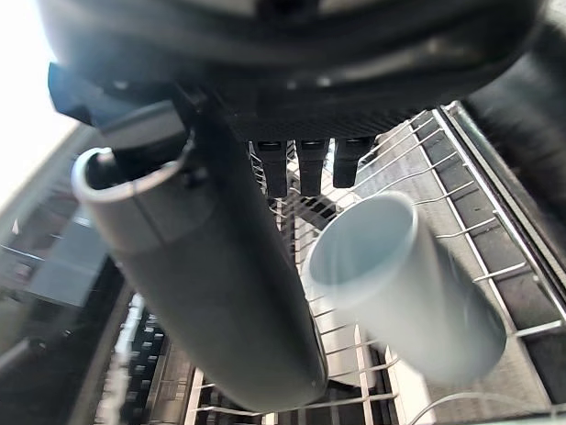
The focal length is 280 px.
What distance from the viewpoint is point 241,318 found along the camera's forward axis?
0.201 feet

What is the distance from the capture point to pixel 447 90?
0.055 meters

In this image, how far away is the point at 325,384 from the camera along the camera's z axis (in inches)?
3.42

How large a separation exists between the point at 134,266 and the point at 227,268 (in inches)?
0.68

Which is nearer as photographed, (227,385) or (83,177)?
(83,177)

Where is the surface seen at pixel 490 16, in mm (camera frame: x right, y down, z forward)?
(34, -32, 43)

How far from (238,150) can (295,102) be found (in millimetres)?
15

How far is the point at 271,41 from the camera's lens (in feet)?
0.146

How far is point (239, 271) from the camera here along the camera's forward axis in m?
0.058

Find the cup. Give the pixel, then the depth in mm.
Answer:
[410,293], 122 mm

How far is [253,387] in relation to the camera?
0.071 meters

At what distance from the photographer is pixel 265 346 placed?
0.217 feet

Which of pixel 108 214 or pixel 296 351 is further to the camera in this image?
pixel 296 351

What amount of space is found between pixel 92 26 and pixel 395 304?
0.433ft

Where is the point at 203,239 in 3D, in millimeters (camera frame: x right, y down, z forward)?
(-15, 5, 53)

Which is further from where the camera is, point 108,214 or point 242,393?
point 242,393

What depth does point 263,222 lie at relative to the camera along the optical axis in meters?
0.062

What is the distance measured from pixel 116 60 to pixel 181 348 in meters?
0.059
